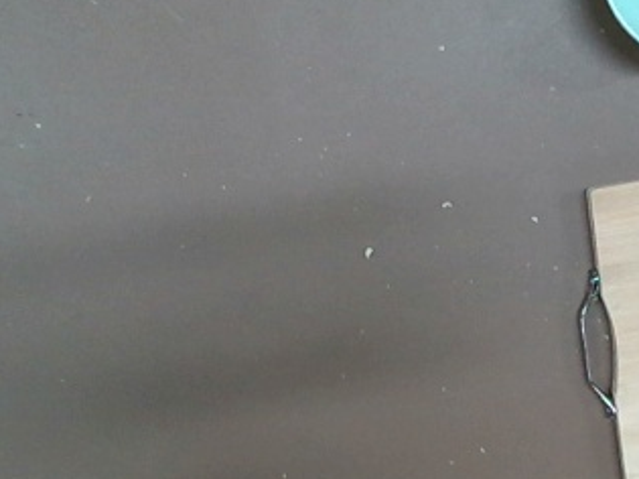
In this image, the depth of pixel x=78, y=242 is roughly 24.0 in.
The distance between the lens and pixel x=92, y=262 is 24.1 in.
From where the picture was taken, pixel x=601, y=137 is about 21.0 in away.
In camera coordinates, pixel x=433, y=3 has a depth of 21.1 in.
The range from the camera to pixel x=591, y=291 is 21.7 in.
